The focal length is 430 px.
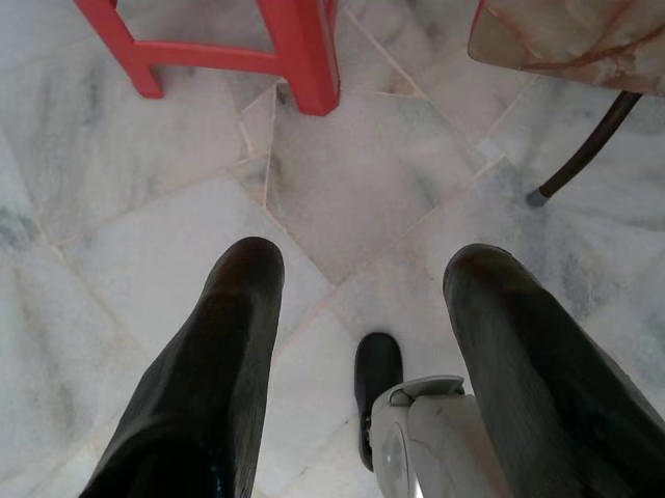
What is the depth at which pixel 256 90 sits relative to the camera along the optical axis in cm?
69.9

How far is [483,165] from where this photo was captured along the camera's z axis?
0.670 metres

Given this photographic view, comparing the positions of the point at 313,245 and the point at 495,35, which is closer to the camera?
the point at 495,35

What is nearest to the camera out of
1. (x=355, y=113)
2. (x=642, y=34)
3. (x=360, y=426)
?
(x=642, y=34)

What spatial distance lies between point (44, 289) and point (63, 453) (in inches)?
10.24

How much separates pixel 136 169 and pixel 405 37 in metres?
0.499

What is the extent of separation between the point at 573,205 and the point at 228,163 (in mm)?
554

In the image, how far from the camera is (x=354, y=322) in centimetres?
64.8

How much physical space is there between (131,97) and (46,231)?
10.49 inches

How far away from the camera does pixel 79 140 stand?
0.709 metres

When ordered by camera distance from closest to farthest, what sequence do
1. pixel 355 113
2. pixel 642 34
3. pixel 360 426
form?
pixel 642 34 < pixel 360 426 < pixel 355 113

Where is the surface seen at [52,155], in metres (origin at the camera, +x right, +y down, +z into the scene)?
(-0.480, -0.159, 0.709)

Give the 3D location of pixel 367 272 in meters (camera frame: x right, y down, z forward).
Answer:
(0.049, 0.037, 0.656)

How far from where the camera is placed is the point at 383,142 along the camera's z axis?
68.1 centimetres

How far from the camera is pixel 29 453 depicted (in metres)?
0.657

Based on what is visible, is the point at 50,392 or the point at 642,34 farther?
the point at 50,392

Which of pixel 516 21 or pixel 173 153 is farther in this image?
pixel 173 153

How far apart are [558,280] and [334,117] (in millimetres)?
437

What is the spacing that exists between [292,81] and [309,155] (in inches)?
4.80

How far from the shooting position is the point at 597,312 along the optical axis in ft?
2.097

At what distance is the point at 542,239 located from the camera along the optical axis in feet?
2.145

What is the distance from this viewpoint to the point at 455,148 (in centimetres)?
67.5

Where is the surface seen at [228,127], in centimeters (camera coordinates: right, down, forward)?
(-17.8, -20.1, 69.5)
